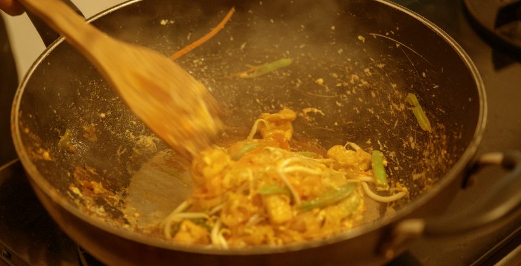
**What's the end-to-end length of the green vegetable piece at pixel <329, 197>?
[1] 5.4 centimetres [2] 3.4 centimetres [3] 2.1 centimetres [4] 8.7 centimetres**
[2] 3.4 centimetres

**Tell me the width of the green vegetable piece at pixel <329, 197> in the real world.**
0.7 centimetres.

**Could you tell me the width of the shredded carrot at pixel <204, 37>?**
0.4 centimetres.

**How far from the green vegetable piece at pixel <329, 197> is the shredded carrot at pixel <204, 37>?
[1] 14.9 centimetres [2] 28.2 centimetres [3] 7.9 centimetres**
[1] 14.9 centimetres

